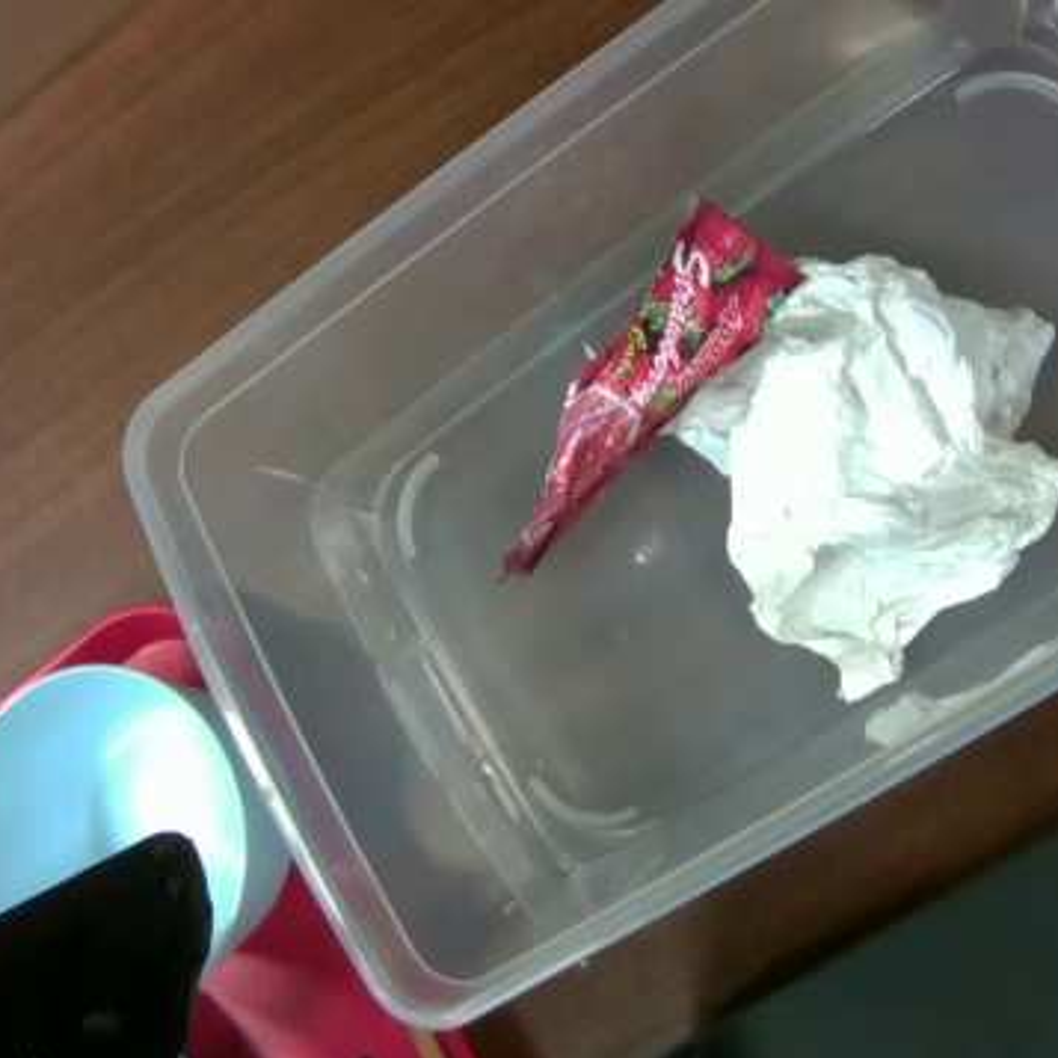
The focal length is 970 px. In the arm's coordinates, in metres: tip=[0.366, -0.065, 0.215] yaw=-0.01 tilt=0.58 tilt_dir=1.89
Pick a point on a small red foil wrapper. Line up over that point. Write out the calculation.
Small red foil wrapper: at (724, 280)
Going straight down, the gripper lands at: (812, 719)
Error right in the image ≈ -0.022 m
Error up in the image ≈ 0.135 m
Image right, in the arm's axes = (cos(yaw), sin(yaw)) = (cos(-0.01), sin(-0.01)) = (1.000, -0.010)
Image up, in the arm's axes = (-sin(yaw), cos(yaw)) = (0.010, 1.000)
Move = error right × image right + error up × image up = -0.022 × (1.000, -0.010) + 0.135 × (0.010, 1.000) = (-0.021, 0.135) m
New position = tip + move = (0.366, -0.065) + (-0.021, 0.135) = (0.345, 0.070) m
Distance to move = √((-0.021)² + 0.135²) = 0.137 m
Lined up to begin with (within 0.02 m)? 0.137 ≥ 0.02, so no
